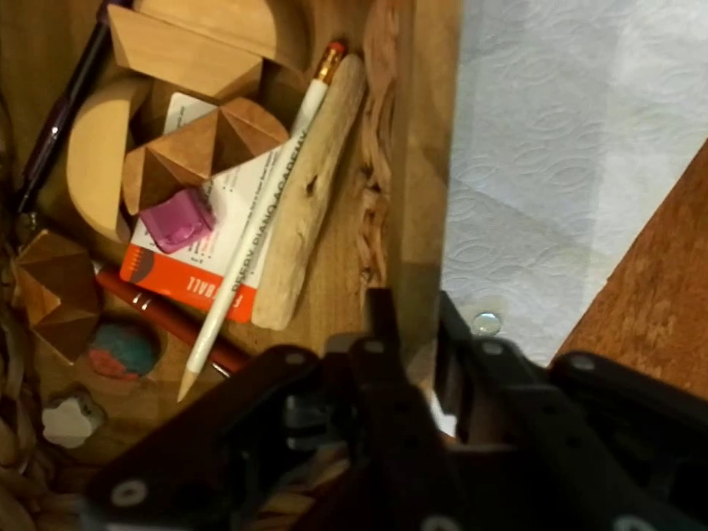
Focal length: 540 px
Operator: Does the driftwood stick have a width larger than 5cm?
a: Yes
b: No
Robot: b: No
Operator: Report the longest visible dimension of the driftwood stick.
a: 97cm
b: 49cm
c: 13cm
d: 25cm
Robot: c: 13cm
